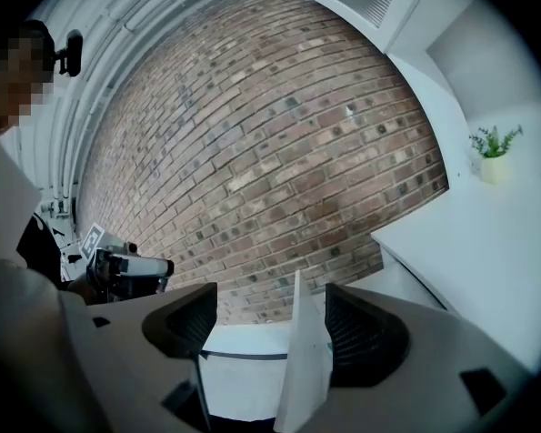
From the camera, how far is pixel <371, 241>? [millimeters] Approximately 474 mm
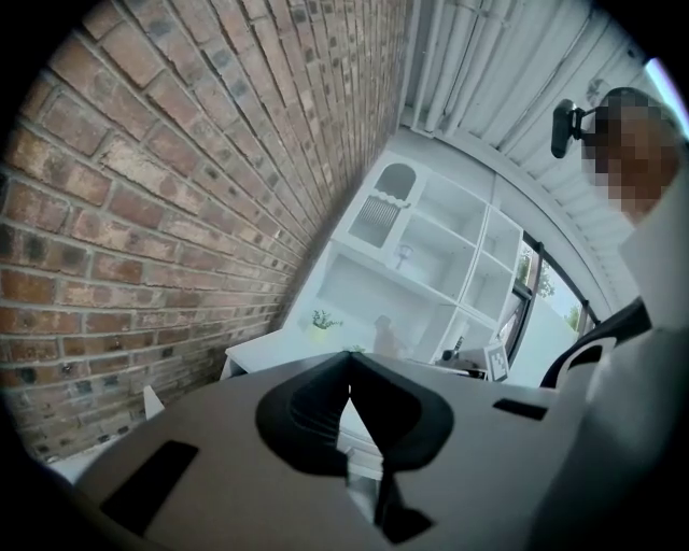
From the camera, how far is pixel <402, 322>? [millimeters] Approximately 943 mm
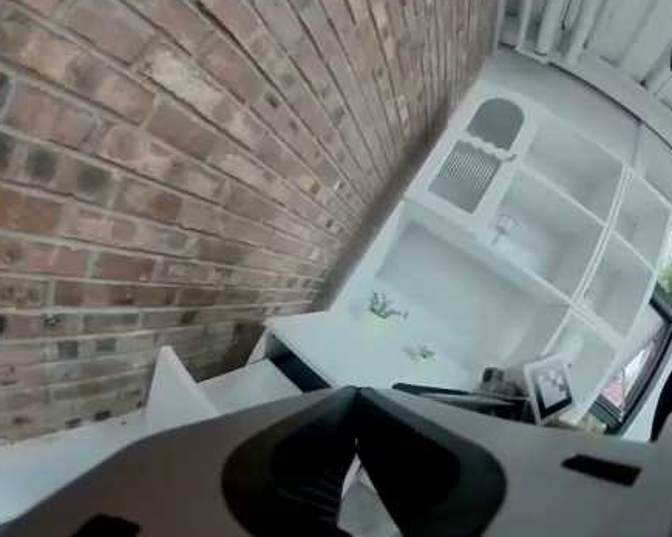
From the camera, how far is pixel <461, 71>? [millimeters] Approximately 835 mm
